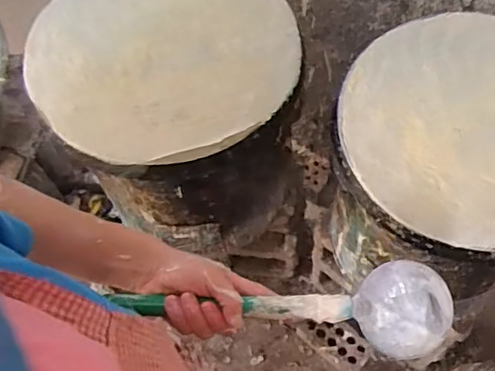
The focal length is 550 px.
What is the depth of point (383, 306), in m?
0.515
